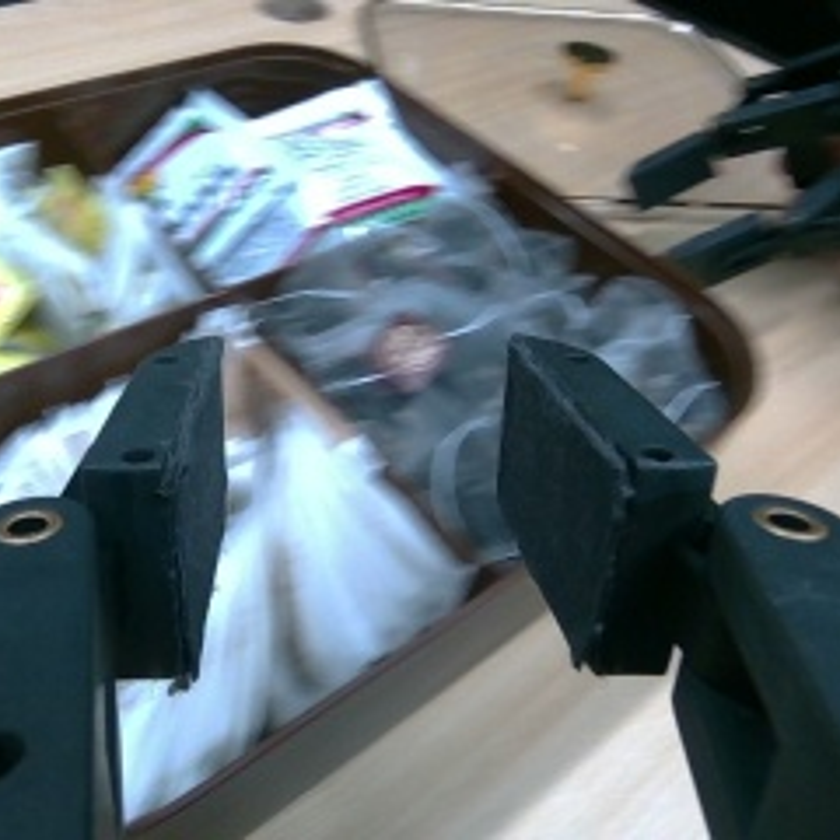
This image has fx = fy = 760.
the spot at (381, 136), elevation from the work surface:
5.3 centimetres.
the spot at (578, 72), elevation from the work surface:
3.1 centimetres.
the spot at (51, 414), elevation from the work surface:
3.6 centimetres.
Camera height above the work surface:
20.5 centimetres.
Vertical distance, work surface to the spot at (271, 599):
4.8 centimetres.
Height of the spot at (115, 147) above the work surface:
3.8 centimetres.
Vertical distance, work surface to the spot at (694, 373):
5.6 centimetres.
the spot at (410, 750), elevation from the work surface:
0.0 centimetres.
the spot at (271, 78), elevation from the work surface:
5.5 centimetres.
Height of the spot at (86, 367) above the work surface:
4.4 centimetres.
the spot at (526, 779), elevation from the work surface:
0.0 centimetres.
